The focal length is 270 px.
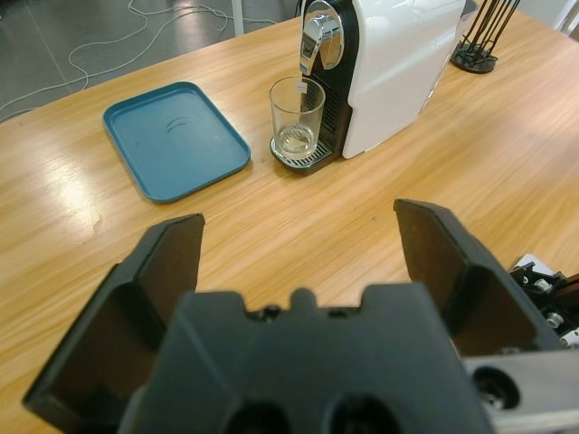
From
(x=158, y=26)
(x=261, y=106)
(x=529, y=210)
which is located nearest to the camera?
(x=529, y=210)

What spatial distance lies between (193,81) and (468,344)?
59.3cm

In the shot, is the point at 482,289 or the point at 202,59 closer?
the point at 482,289

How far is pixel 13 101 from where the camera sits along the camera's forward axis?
5.020 ft

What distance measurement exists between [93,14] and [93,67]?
2.494 feet

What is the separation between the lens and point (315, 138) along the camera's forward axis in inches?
15.17

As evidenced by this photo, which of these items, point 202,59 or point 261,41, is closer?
point 202,59

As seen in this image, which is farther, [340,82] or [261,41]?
[261,41]

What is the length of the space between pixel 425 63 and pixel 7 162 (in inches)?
24.93

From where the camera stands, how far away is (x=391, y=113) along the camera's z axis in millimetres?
410

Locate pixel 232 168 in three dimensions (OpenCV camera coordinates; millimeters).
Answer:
(-96, -101, 410)

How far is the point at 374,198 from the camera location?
405 millimetres

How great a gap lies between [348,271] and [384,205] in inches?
4.86

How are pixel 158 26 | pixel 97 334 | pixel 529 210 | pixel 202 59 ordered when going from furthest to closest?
pixel 158 26
pixel 202 59
pixel 529 210
pixel 97 334

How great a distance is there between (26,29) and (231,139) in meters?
2.861

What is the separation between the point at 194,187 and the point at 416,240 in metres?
0.345

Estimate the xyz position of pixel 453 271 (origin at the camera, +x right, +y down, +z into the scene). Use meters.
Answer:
(0.047, 0.011, 0.080)

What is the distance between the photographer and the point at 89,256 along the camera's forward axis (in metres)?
0.339

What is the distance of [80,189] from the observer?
385mm

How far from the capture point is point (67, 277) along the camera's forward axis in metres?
0.326

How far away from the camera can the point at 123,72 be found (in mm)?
1686

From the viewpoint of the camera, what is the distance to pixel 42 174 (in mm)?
393

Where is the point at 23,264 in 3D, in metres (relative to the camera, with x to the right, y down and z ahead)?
(-0.341, 0.038, 0.329)
